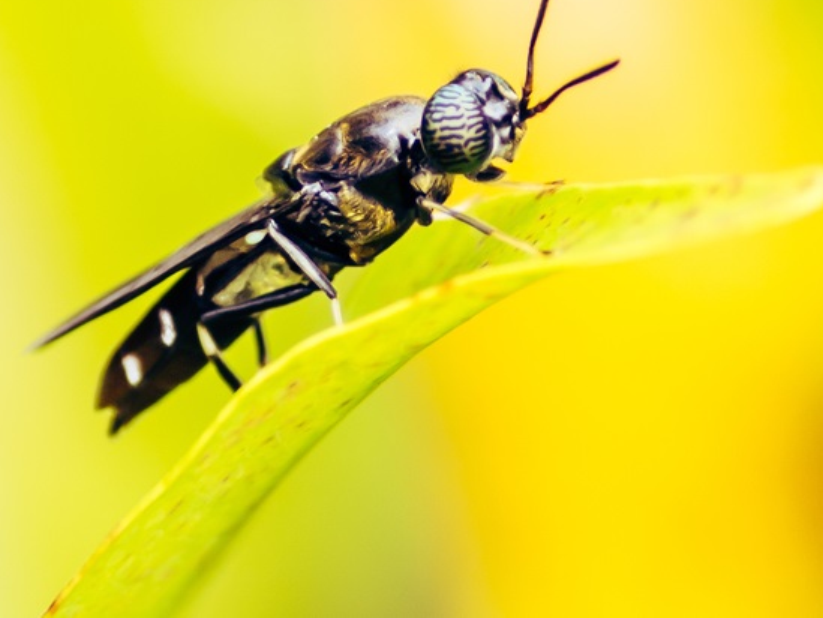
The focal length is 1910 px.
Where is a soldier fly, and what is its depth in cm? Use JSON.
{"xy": [315, 228], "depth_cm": 5.8}
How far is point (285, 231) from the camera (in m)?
0.06
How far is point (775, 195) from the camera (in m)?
0.03
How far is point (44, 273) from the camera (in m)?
0.06
